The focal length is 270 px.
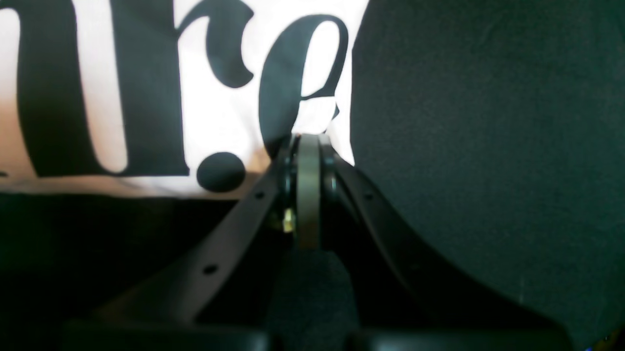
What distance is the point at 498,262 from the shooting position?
170 millimetres

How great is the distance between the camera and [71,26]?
0.308 ft

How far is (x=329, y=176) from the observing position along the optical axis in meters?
0.094

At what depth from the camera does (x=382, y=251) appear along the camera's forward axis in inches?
2.44

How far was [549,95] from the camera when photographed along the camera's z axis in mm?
158

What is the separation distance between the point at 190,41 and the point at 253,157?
52 mm

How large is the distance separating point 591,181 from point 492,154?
0.093 m

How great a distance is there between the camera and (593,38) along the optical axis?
6.29 inches

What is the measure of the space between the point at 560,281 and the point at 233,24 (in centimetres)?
26.4

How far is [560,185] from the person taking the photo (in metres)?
0.173

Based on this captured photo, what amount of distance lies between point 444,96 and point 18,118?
0.182 meters

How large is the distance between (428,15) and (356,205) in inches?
4.33

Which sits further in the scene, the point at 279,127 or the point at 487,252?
the point at 487,252

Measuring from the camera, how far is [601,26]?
0.160 metres

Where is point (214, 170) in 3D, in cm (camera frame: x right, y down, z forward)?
(-4.3, -0.2, 11.6)

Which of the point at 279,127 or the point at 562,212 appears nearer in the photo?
the point at 279,127

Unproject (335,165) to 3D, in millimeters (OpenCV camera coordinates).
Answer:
(8, -4, 97)

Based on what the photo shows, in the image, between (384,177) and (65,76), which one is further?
(384,177)

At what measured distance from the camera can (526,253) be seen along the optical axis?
0.577 ft

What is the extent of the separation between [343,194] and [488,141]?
0.373 ft

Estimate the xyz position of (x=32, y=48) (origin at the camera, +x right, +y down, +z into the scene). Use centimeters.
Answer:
(-9.9, -4.5, 9.2)
